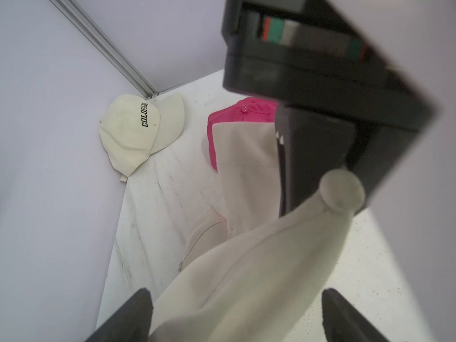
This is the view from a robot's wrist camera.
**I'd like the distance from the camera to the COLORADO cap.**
538 mm

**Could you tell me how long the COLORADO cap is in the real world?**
251 mm

